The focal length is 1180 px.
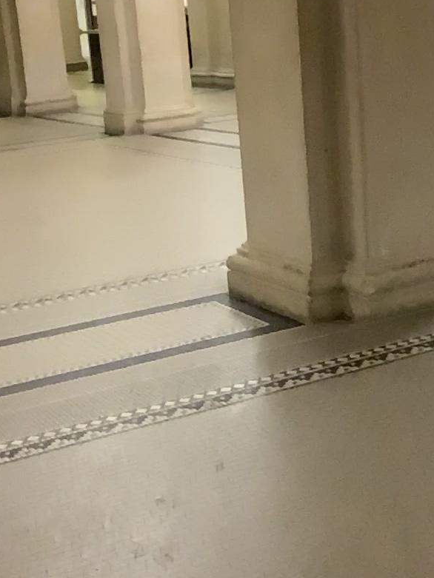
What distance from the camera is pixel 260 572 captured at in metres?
3.12

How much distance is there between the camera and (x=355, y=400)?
435 cm

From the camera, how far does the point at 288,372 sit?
4.74 m

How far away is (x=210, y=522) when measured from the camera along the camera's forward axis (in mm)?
3444

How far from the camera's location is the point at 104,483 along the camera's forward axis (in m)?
3.79
